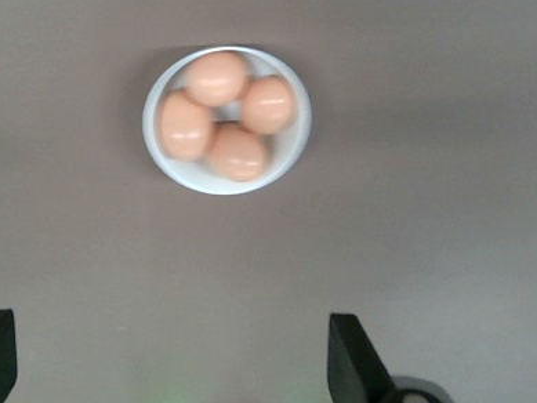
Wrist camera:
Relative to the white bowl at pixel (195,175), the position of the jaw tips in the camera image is lower.
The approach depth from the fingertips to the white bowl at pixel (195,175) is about 248 mm.
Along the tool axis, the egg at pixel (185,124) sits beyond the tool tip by 227 mm.
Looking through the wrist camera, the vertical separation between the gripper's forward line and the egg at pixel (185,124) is 38 mm up.
